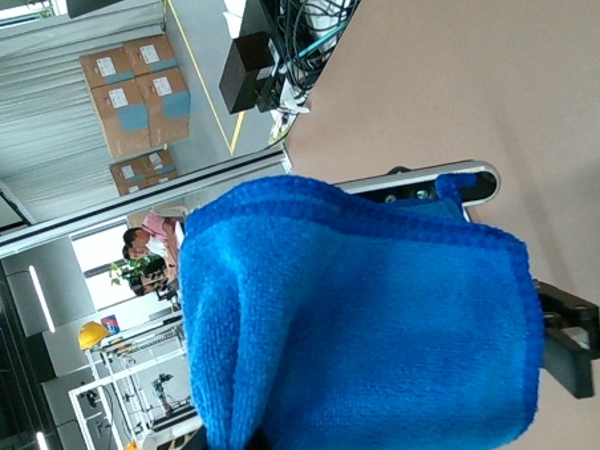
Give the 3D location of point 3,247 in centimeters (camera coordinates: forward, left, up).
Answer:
(110.4, 66.6, -5.0)

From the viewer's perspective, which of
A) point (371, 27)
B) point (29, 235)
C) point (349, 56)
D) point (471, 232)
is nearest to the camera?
point (471, 232)

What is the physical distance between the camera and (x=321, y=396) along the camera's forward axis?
154mm

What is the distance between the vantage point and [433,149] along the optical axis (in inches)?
30.74

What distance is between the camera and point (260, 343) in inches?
5.55

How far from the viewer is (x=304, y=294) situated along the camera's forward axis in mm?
157

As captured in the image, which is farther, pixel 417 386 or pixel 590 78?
pixel 590 78

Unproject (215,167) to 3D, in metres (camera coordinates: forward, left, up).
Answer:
(1.291, 0.213, 0.142)

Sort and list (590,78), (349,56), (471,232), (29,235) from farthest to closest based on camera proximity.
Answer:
1. (29,235)
2. (349,56)
3. (590,78)
4. (471,232)

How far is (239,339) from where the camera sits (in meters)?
0.14

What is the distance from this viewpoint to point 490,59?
0.63 metres

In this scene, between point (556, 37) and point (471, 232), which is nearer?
point (471, 232)

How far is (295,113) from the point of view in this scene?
3.935 feet

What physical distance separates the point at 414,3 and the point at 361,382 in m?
0.68

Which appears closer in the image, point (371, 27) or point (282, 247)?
point (282, 247)

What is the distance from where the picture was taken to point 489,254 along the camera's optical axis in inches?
6.82

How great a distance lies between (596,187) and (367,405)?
0.50 metres

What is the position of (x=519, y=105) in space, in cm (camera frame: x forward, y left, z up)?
(61.1, -24.9, 13.5)

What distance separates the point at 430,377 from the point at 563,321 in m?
0.15

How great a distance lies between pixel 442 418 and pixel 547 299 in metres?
0.17

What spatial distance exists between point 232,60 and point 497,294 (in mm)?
1062

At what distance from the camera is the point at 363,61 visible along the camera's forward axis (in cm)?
88.4

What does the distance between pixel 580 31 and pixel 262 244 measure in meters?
0.50
